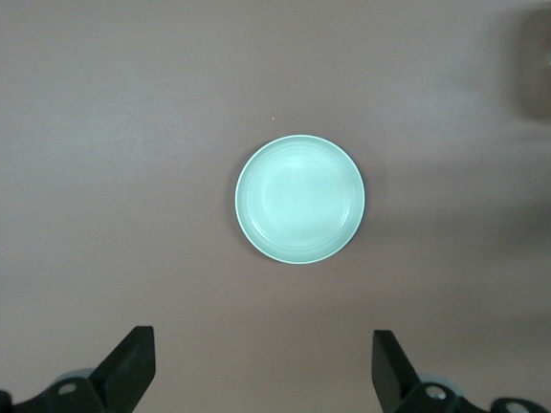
By my estimate, the surface at column 437, row 150 is 0.523 m from the camera.
By my estimate, the surface at column 38, row 210 is 0.551 m from the camera.
The depth of the surface at column 342, row 372 is 0.572 m.
From the lens, the surface at column 283, row 335 is about 0.568 m away.
The nearer to the camera, of the surface at column 61, row 5 and the surface at column 138, row 355, is the surface at column 138, row 355.
The surface at column 99, row 88 sits 0.525 m from the camera.
